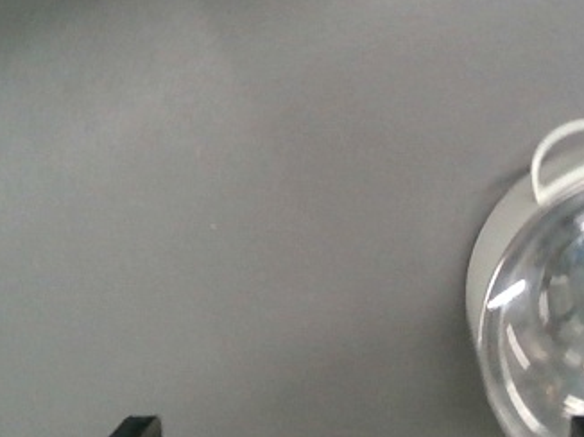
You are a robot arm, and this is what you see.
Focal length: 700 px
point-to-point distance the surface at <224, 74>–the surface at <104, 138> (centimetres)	12
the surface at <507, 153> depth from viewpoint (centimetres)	55
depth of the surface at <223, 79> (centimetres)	59
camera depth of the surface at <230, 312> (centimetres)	62
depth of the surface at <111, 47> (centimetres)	60
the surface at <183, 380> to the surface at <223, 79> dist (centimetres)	27
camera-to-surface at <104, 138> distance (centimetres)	61
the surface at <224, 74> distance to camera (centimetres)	58
